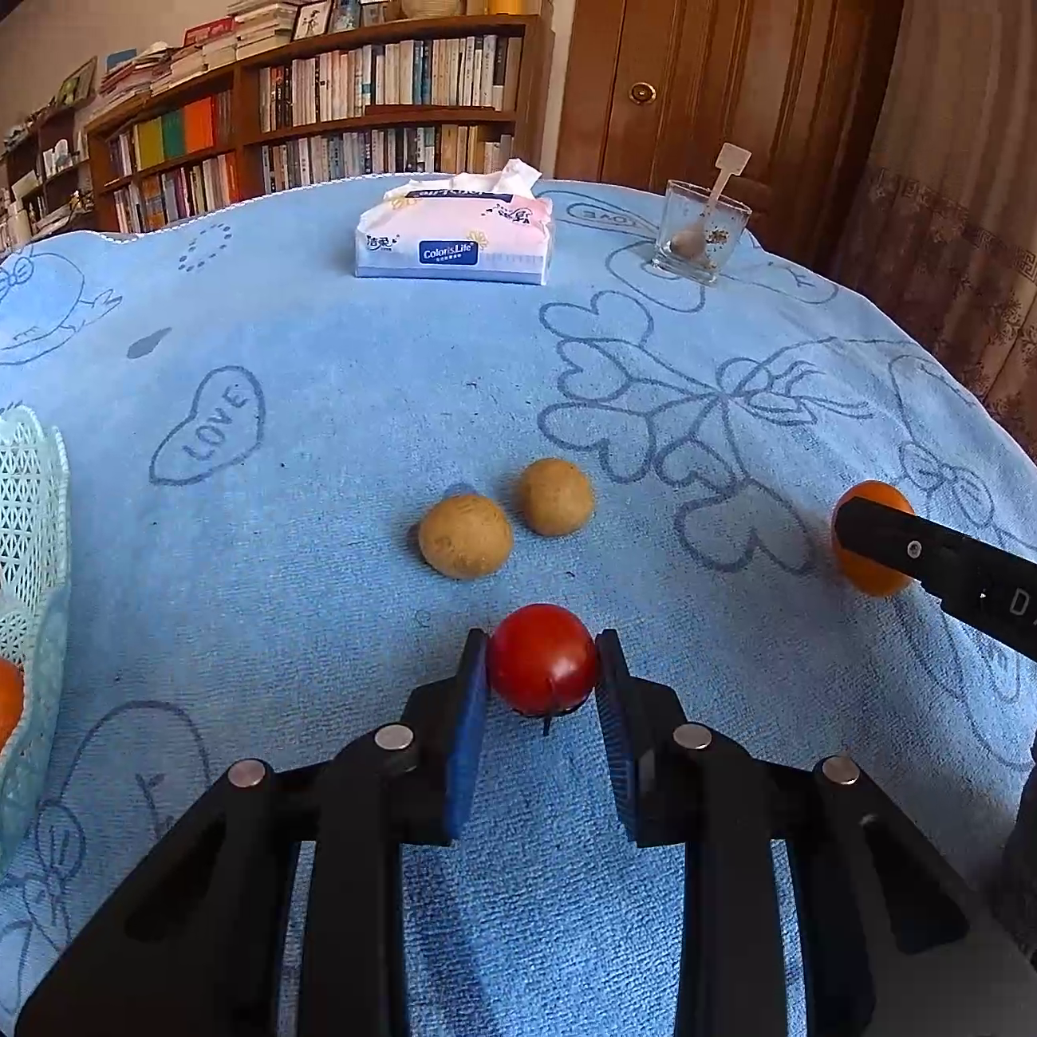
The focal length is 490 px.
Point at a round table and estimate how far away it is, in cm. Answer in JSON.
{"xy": [304, 318], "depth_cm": 24.3}
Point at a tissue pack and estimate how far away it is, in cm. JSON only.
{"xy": [457, 238], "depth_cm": 26.5}
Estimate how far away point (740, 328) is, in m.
0.297
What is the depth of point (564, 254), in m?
0.334
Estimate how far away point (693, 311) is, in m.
0.300
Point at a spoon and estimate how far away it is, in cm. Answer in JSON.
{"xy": [699, 232], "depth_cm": 31.9}
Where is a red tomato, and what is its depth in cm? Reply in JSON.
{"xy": [542, 657], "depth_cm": 10.8}
